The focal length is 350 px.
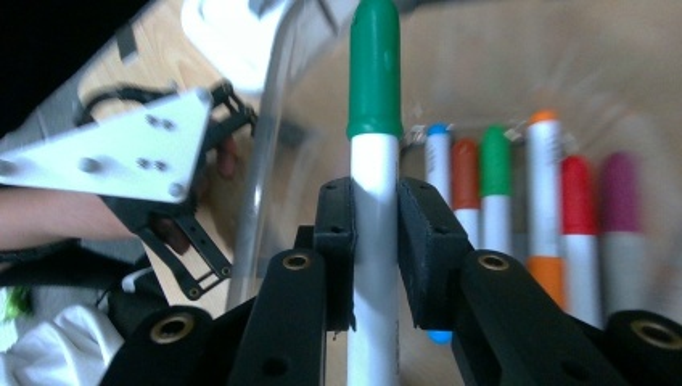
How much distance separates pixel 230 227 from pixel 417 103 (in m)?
0.176

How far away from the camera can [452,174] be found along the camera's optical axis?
0.225 m

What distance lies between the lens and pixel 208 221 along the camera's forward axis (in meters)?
0.293

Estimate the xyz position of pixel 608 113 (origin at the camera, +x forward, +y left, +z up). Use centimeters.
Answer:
(21.7, -16.8, 5.0)

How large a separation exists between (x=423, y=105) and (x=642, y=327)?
0.716 feet

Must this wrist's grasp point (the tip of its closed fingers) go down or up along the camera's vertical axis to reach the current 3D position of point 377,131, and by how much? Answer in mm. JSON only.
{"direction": "up", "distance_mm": 24}

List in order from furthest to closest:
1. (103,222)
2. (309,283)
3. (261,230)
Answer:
(103,222) → (261,230) → (309,283)

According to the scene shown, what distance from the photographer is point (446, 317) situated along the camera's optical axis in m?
0.078

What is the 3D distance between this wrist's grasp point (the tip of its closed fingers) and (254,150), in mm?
54

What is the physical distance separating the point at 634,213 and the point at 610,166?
2.8 cm

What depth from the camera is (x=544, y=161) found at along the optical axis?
0.665 feet

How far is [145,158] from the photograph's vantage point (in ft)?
0.537

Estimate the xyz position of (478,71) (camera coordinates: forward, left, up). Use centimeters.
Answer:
(25.0, -9.9, 8.7)

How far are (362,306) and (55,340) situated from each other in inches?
14.08

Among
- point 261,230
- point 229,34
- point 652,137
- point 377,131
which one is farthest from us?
point 229,34

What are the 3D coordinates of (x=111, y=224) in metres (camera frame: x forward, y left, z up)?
(0.243, 0.160, -0.022)

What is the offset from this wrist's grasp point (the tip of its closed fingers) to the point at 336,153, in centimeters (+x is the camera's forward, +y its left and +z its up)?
(15.9, 1.1, 3.7)

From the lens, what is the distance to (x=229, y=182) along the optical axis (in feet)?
0.970

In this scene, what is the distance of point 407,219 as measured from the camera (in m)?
0.090

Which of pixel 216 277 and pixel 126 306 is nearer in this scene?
pixel 216 277

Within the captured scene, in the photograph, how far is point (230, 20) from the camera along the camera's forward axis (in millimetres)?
337

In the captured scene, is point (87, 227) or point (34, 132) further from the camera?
point (34, 132)

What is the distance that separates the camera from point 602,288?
0.187 meters

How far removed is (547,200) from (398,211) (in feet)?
0.465

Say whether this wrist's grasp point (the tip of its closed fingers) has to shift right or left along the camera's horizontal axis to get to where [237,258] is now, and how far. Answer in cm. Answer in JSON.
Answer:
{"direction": "left", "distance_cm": 4.7}

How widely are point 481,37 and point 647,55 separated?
10.0 cm
